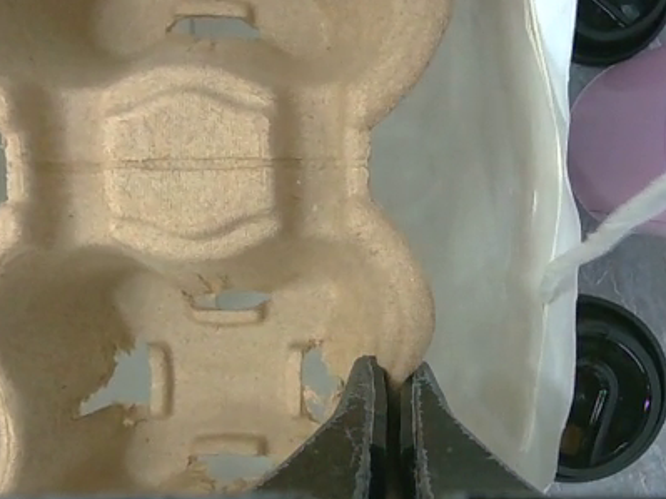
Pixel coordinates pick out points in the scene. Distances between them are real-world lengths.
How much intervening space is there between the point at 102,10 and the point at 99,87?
4.1 centimetres

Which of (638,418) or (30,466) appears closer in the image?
(30,466)

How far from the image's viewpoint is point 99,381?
0.166 m

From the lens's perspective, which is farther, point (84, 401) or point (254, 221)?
point (84, 401)

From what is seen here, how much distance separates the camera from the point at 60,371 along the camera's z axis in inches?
6.07

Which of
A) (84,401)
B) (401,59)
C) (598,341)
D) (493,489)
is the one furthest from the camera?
(598,341)

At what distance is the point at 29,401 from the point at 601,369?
0.225 m

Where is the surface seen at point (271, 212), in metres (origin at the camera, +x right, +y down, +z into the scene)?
(-0.012, -0.007, 0.135)

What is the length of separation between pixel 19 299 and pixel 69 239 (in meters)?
0.017

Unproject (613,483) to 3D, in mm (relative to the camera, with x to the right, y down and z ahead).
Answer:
(185, 155, 407)

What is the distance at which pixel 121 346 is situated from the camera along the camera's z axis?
0.172m

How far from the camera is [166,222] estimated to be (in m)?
0.134

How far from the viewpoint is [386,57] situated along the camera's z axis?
0.130 meters

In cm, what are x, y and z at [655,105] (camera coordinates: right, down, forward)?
(13.6, -6.1, 26.6)

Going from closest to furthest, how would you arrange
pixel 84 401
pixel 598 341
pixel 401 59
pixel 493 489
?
pixel 493 489, pixel 401 59, pixel 84 401, pixel 598 341

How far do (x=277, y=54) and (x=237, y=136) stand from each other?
0.046 m

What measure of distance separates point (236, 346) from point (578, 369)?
0.167 m

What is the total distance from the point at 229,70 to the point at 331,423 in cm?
7.2

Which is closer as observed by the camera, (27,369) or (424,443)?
(424,443)

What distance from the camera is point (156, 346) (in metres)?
0.175

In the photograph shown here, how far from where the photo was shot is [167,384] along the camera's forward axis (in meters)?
0.177

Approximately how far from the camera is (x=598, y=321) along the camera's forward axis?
0.274 metres

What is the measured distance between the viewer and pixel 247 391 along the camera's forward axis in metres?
0.179
